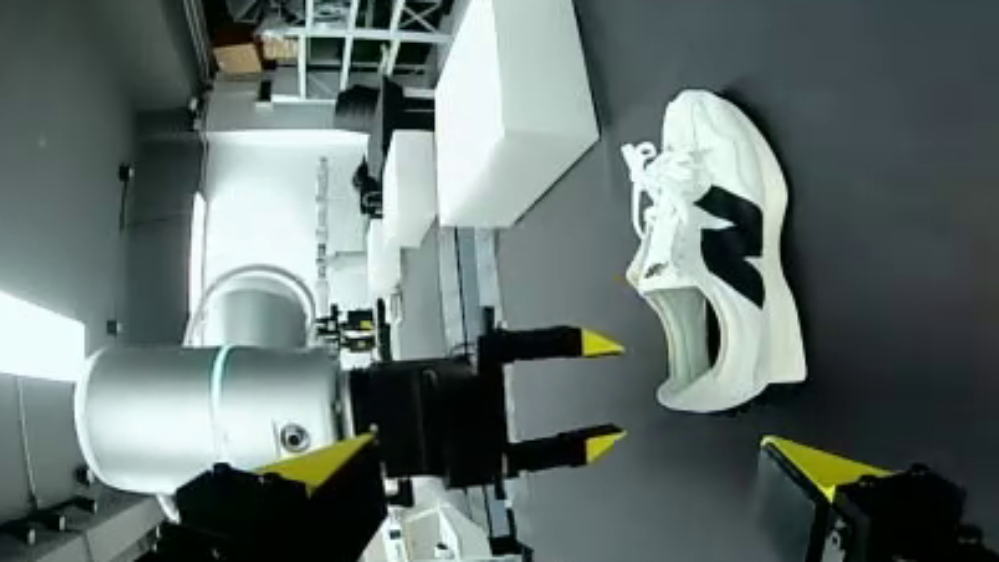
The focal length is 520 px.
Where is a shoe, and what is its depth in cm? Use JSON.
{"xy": [709, 259], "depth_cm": 39.3}
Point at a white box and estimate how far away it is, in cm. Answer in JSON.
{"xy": [515, 110], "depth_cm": 65.4}
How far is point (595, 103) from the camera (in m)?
0.714
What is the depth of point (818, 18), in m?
0.369
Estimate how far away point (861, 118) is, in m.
0.345
